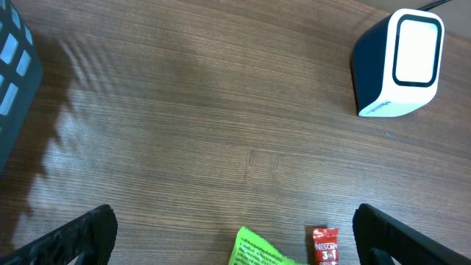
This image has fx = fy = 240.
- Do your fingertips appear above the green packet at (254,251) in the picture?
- Yes.
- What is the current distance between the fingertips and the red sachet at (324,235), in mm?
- Looks like 239 mm.
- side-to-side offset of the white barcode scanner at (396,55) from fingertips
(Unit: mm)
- 196 mm to the right, approximately.
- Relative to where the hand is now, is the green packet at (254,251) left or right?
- The green packet at (254,251)? right.
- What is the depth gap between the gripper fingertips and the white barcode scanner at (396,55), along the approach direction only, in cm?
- 23.2 cm along the approach axis.
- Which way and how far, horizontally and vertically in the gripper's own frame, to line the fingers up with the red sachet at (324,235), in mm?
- It's 108 mm to the right and 166 mm down.
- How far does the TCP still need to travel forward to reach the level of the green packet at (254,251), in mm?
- Approx. 96 mm.
